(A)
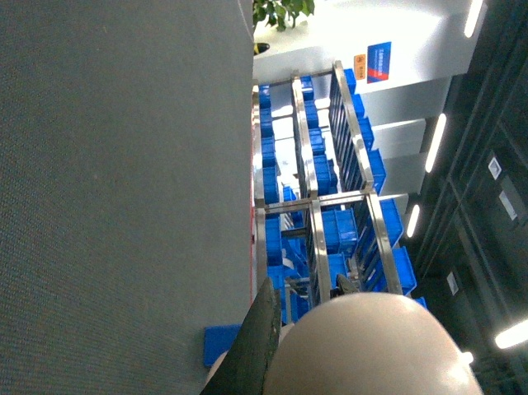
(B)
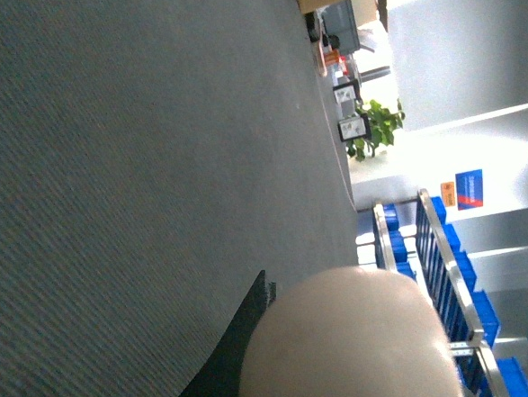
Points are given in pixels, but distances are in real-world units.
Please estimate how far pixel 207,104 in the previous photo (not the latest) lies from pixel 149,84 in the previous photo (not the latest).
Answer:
~233 millimetres
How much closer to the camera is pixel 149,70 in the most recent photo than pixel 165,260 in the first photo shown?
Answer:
156 millimetres
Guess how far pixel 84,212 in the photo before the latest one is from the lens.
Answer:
~247 millimetres
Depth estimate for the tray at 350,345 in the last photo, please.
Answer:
~67 millimetres
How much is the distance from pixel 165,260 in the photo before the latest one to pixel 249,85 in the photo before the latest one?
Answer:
~802 millimetres
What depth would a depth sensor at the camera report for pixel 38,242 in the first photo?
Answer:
~205 millimetres
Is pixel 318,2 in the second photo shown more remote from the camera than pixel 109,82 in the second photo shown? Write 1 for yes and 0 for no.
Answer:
1
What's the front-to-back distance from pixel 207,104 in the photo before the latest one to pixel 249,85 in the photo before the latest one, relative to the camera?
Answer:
~424 millimetres
